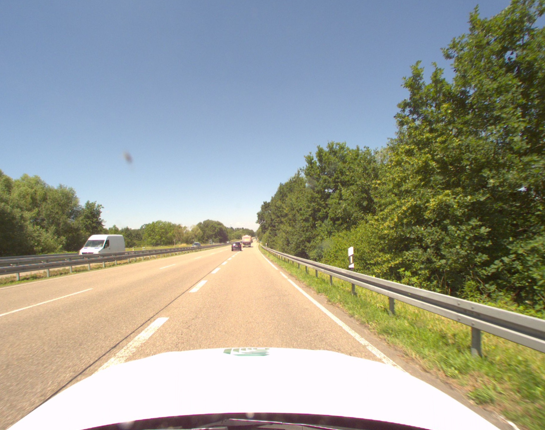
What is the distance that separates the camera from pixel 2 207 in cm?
2884

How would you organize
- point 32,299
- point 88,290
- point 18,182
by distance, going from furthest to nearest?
point 18,182, point 88,290, point 32,299

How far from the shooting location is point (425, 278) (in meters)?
8.74

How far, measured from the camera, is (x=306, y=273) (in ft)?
39.3

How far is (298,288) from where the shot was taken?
9296 millimetres

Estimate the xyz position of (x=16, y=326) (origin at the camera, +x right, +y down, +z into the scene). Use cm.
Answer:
(-494, 211, 480)

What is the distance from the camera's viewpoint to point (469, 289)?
301 inches

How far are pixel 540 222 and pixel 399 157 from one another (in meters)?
3.72

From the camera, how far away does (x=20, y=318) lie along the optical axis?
533 cm

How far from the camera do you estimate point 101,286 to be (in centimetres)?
980

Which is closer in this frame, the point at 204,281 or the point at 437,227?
the point at 437,227

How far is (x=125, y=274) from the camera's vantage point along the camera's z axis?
45.5 ft

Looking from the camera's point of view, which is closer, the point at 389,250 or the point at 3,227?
the point at 389,250

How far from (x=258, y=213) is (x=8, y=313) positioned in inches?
2853

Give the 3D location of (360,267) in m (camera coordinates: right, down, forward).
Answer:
(3.51, 2.17, 11.85)

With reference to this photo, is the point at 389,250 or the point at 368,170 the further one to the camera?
the point at 368,170

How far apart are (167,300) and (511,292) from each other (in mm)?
8866

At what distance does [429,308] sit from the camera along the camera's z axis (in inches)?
174

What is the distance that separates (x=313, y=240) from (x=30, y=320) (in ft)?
61.9

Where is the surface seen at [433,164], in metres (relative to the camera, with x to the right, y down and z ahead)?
(4.68, -1.42, 9.14)

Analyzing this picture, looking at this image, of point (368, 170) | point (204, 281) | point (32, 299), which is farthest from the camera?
point (368, 170)

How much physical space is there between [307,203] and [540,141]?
1553 cm

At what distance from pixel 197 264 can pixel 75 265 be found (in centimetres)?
769
